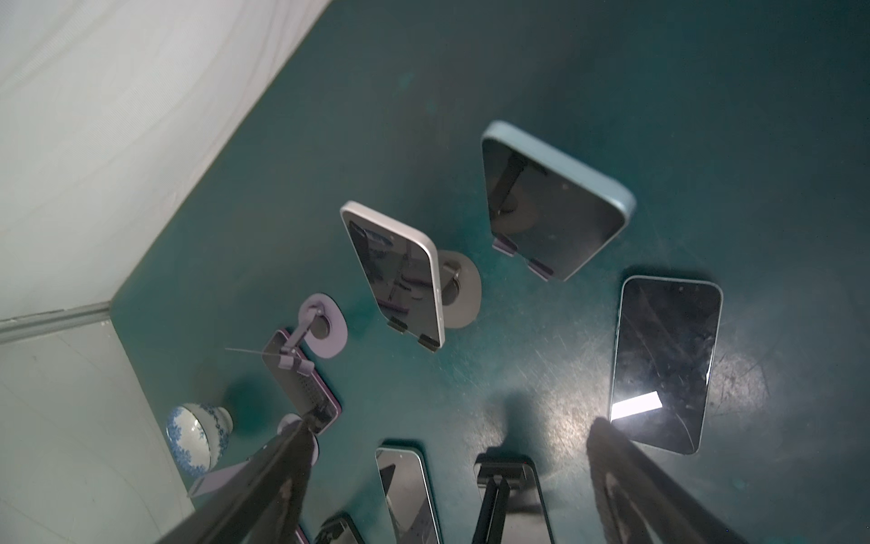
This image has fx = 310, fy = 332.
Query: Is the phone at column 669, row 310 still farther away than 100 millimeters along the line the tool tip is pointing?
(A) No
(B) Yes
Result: (B) Yes
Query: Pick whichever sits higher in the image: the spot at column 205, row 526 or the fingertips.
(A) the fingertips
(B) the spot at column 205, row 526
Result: (A) the fingertips
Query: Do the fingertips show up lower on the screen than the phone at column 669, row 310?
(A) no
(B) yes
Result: (B) yes
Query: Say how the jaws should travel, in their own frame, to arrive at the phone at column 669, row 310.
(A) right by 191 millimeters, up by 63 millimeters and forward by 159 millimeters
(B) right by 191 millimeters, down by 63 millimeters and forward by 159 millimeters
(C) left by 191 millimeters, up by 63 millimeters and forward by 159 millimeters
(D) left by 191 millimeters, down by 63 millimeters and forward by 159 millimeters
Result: (B) right by 191 millimeters, down by 63 millimeters and forward by 159 millimeters
